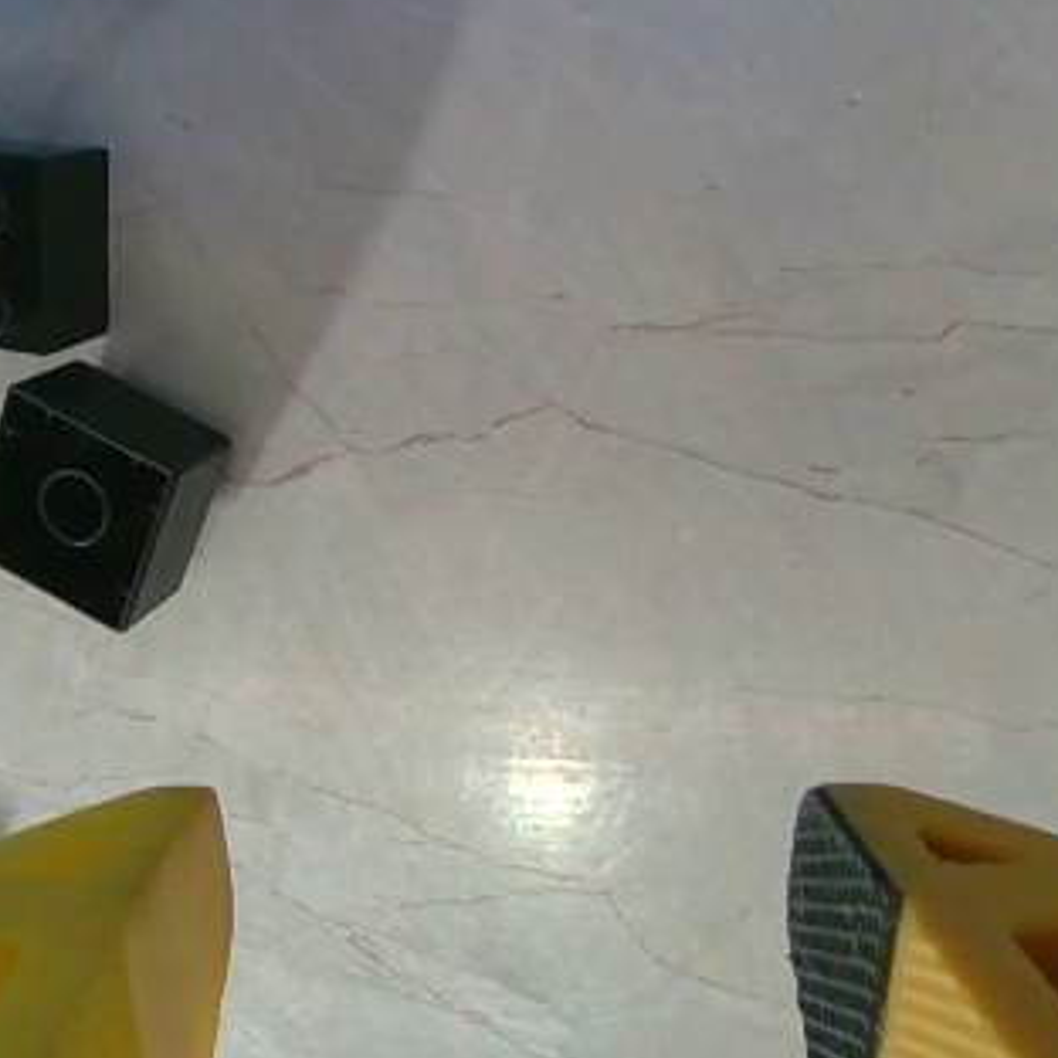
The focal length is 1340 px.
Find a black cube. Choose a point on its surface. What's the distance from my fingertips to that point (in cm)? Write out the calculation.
Where the fingertips would meet: at (514, 859), depth ≈ 9.3 cm
Black cube: at (96, 486), depth ≈ 21.2 cm
Forward = object depth - fingertip depth = 21.2 - 9.3 = 11.9 cm
Right of the fingertips ≈ -6.4 cm
Down from the fingertips ≈ -1.5 cm
Straight-line distance = √(forward² + right² + down²) = √(11.9² + (-6.4)² + (-1.5)²) = 13.6 cm
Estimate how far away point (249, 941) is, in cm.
25.0
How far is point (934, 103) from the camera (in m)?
0.185
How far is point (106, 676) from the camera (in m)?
0.246
